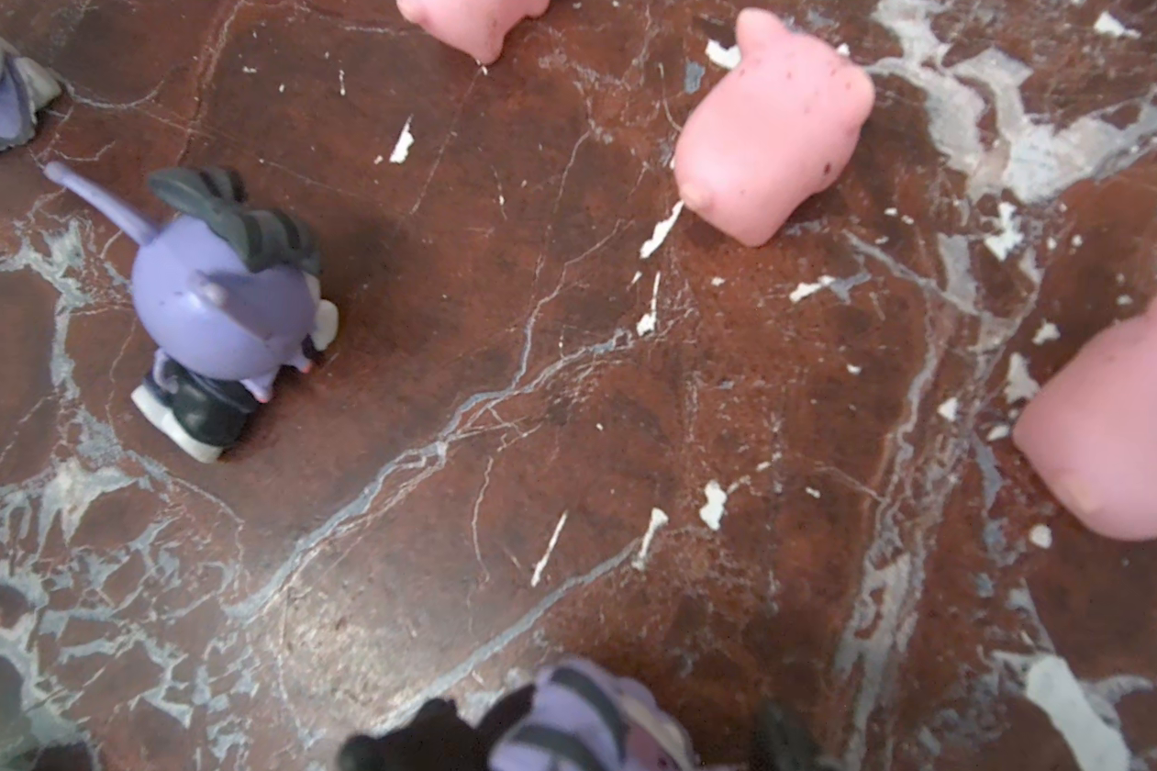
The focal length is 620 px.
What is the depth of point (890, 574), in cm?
12.2
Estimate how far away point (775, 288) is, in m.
0.141
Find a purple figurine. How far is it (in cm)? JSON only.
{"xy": [238, 316], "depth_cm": 12.0}
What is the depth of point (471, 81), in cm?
16.8
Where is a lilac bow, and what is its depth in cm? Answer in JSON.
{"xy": [580, 752], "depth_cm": 7.4}
